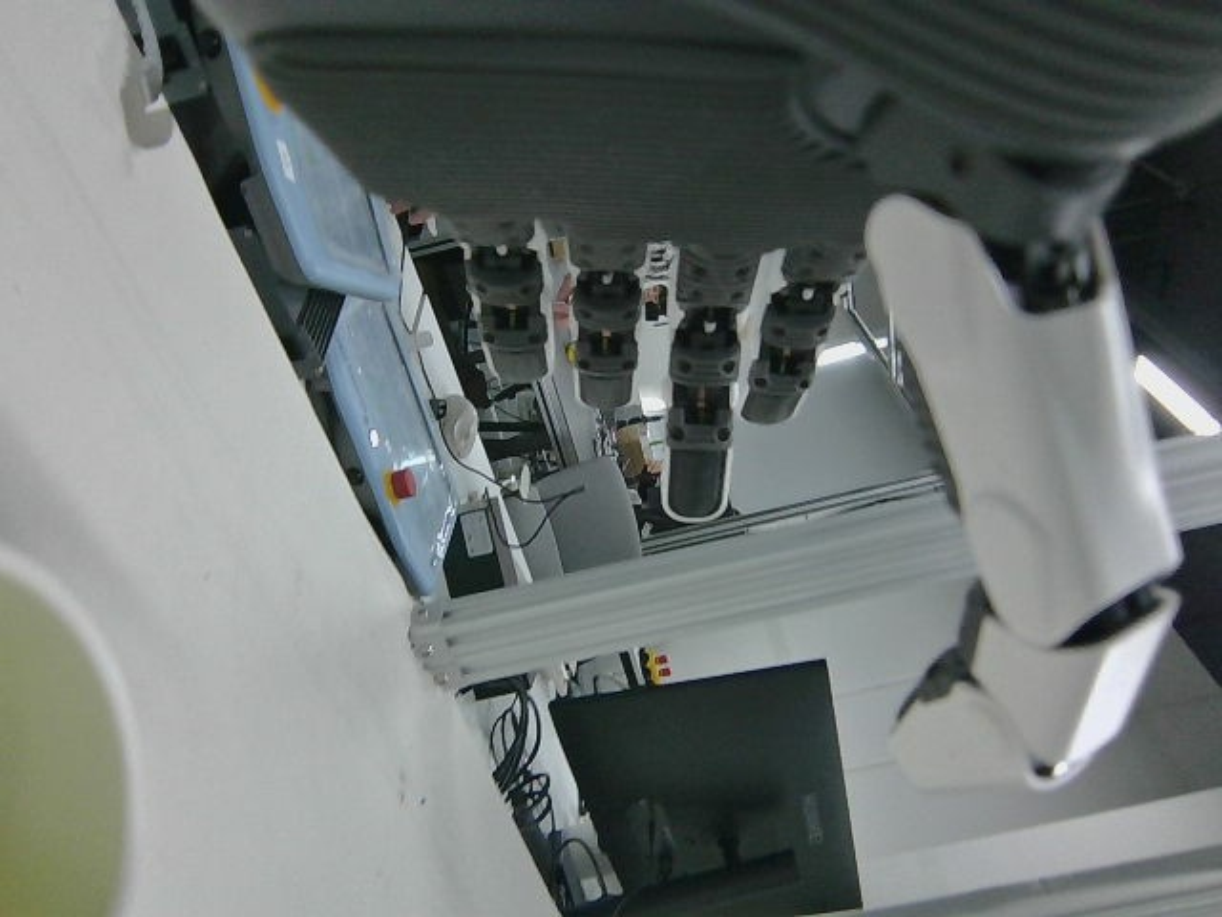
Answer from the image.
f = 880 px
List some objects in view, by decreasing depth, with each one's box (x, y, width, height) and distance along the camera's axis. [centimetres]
black monitor: [550, 661, 311, 256], 109.4 cm
red emergency stop button: [386, 468, 32, 34], 81.9 cm
aluminum profile beam: [411, 437, 811, 251], 60.1 cm

